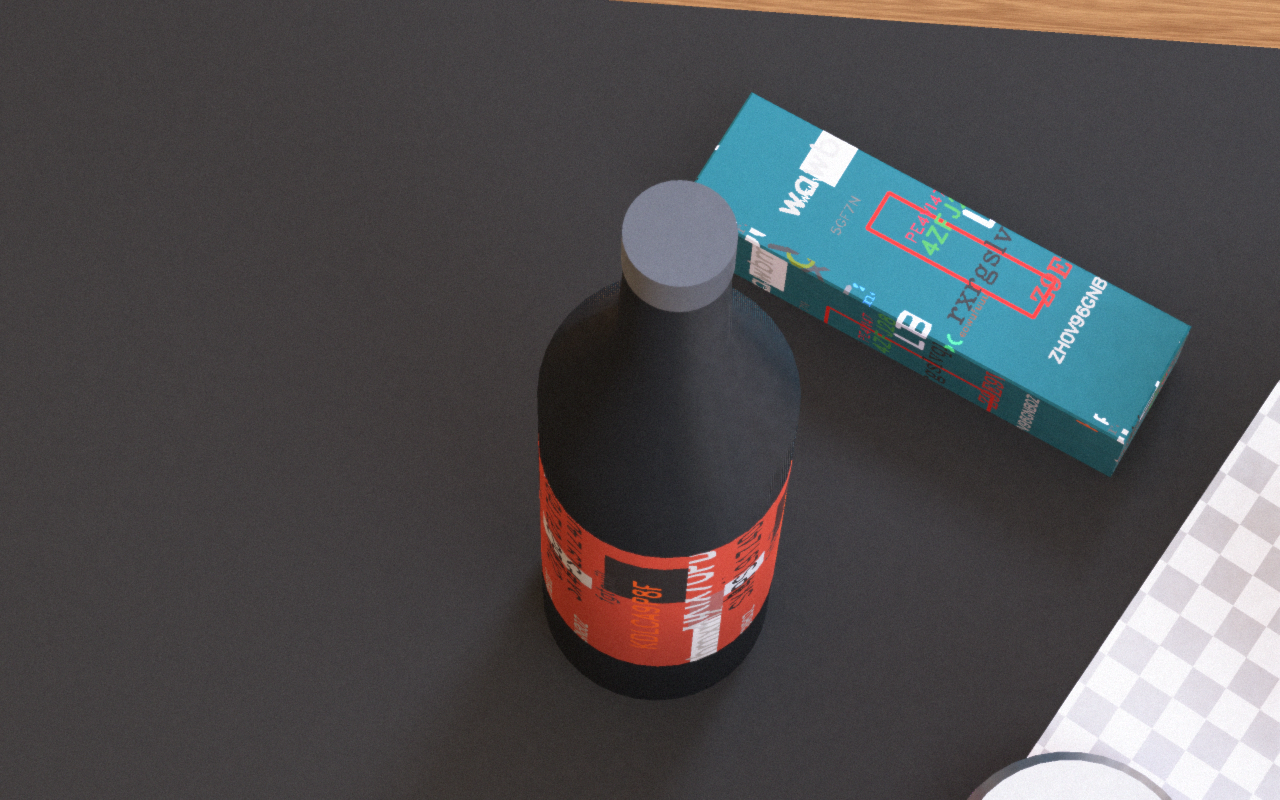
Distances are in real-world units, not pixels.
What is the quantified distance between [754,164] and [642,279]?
1.011ft

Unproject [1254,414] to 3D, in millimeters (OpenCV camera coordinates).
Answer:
(211, 5, 1225)

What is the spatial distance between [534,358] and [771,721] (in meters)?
0.152

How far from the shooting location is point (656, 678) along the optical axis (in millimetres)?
1160

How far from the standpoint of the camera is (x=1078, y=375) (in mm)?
1192

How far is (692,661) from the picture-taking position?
1.149m

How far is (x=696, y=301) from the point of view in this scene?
3.028 ft

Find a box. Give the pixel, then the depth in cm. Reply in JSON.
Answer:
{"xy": [941, 286], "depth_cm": 120.3}

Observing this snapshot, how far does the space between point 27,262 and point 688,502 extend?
33.2 centimetres

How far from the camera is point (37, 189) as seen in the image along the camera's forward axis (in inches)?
49.10

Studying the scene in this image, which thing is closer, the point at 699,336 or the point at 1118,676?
the point at 699,336

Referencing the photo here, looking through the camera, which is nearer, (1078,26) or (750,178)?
(750,178)

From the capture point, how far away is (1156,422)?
4.013 feet

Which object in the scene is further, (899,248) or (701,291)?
(899,248)

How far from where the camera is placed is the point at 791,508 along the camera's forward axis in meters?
1.210

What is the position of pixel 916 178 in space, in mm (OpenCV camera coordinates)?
(97, -78, 1255)

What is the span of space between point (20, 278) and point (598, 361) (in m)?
0.323

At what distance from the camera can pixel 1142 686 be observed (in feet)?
3.900
